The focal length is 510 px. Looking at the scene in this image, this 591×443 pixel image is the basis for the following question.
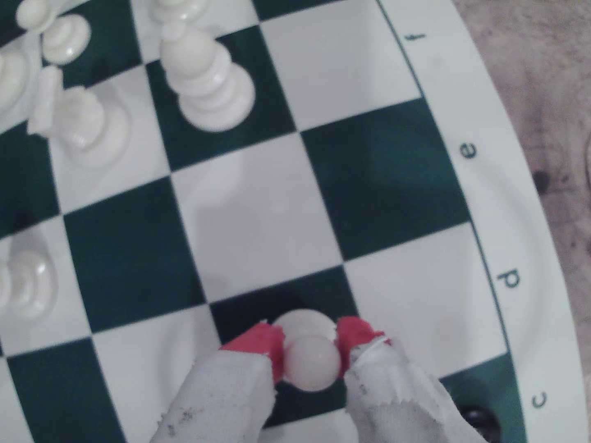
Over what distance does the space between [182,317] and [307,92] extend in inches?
2.75

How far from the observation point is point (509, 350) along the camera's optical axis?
0.402 ft

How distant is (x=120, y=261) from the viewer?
134 mm

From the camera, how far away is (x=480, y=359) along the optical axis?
4.84 inches

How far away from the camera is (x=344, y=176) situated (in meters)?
0.132

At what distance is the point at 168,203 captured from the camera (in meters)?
0.135

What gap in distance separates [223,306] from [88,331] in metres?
0.042

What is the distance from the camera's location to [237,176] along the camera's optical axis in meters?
0.134

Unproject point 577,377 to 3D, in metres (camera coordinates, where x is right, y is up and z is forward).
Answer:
(0.083, -0.045, 0.119)

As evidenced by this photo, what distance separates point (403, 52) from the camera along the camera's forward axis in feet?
0.446

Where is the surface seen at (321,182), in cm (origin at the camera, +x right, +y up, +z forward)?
(0.7, 1.0, 13.3)

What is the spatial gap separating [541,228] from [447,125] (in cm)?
3.9

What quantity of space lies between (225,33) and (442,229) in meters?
0.084

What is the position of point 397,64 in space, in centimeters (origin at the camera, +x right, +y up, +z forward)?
(2.9, 4.5, 13.6)

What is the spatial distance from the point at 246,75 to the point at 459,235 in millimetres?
71

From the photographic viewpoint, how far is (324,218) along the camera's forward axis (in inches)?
5.17

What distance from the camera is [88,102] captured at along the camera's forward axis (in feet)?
0.398
